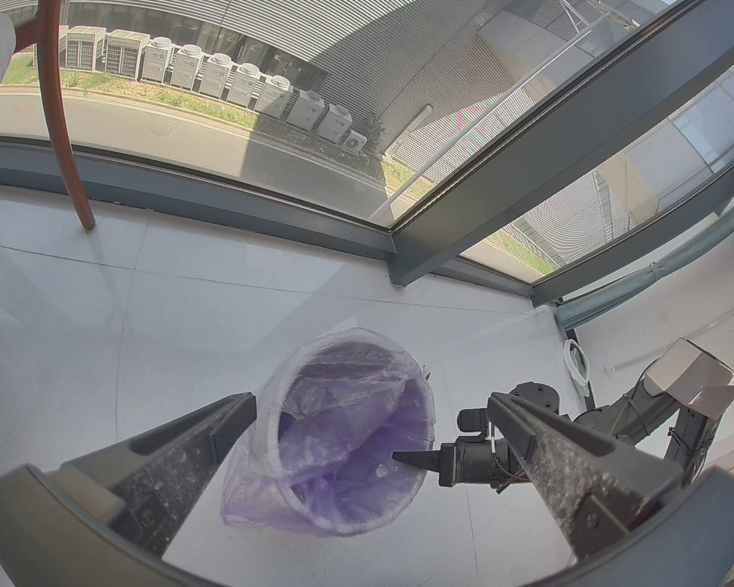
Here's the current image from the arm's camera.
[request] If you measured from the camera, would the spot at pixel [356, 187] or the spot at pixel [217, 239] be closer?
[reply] The spot at pixel [217, 239].
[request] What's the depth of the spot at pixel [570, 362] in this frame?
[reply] I'd say 175.3 centimetres.
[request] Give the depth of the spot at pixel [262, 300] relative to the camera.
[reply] The depth is 49.7 centimetres.
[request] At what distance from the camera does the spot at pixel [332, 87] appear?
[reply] I'd estimate 35.1 centimetres.
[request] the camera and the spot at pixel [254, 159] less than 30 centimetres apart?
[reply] no
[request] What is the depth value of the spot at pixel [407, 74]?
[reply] The spot at pixel [407, 74] sits about 34.2 centimetres away.
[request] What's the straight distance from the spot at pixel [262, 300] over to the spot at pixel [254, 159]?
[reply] The distance is about 30.1 centimetres.
